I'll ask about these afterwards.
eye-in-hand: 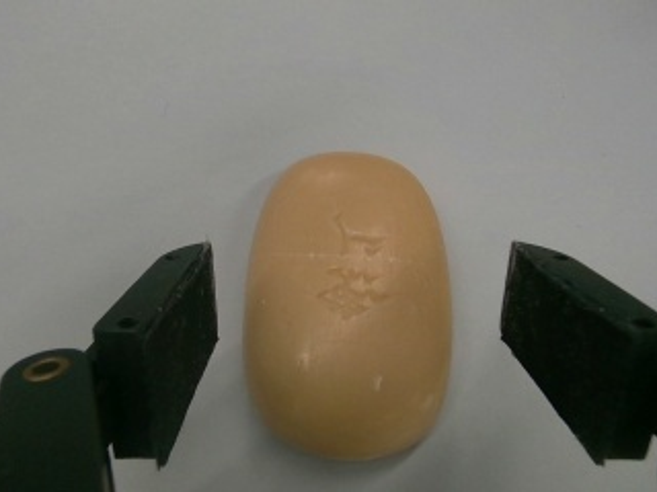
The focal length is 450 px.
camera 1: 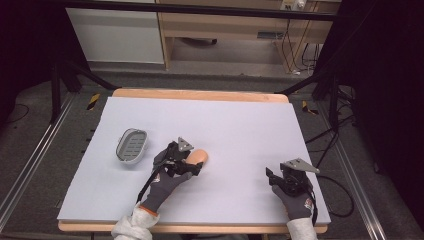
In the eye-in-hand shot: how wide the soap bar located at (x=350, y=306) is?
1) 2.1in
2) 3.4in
1
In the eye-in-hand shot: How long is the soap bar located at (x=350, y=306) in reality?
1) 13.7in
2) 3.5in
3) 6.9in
2
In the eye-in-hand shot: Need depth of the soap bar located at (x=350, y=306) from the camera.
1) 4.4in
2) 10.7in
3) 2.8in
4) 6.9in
1
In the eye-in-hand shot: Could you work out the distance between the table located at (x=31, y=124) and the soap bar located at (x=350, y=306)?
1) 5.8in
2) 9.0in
1
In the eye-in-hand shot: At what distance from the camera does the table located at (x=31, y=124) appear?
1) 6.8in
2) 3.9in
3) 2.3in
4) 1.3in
1
